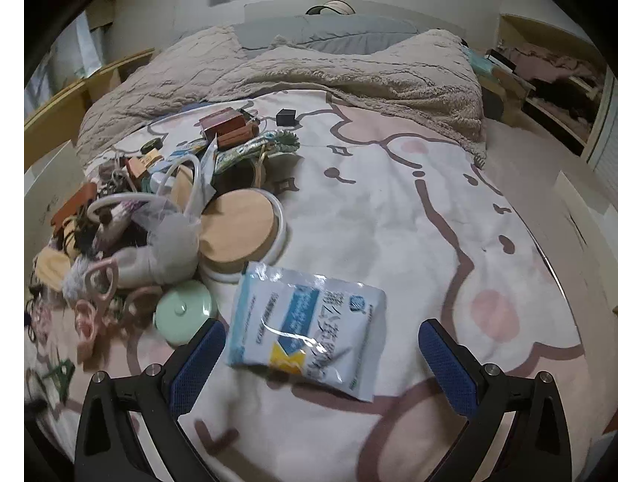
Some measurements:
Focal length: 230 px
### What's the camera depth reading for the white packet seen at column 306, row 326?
120 millimetres

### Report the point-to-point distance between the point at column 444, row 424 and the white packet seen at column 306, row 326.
101 millimetres

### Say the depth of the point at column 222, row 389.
108 millimetres

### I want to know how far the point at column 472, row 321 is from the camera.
127 millimetres

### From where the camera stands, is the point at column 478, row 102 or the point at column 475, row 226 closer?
the point at column 475, row 226

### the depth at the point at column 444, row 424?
90 millimetres

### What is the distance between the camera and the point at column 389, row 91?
320 millimetres

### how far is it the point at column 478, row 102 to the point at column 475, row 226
301 millimetres

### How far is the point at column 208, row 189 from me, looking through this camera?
155 millimetres

